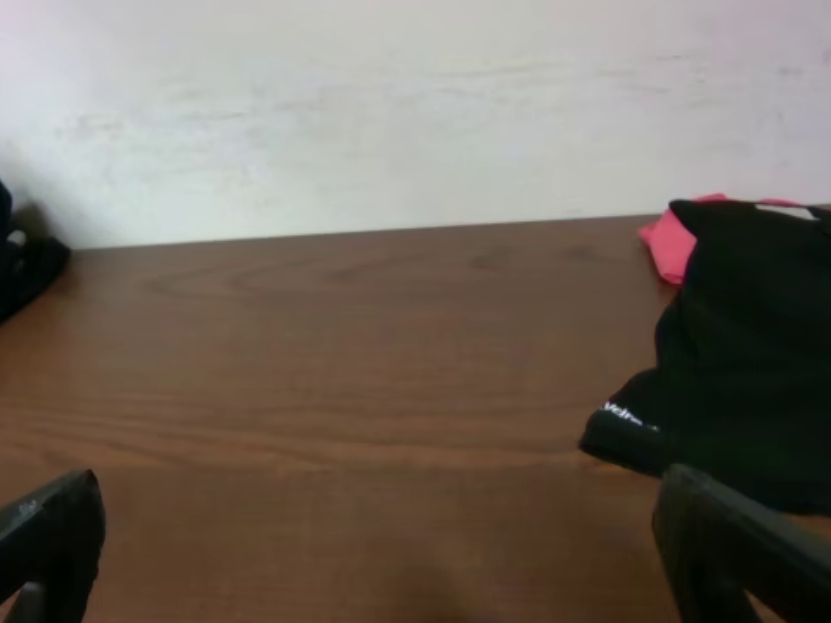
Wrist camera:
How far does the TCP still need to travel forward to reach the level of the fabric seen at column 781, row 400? 19.7 centimeters.
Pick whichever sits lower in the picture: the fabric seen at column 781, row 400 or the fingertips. The fingertips.
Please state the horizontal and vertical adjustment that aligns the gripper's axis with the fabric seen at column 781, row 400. Right 23.1 centimeters and down 10.8 centimeters.
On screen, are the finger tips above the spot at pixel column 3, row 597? Yes.
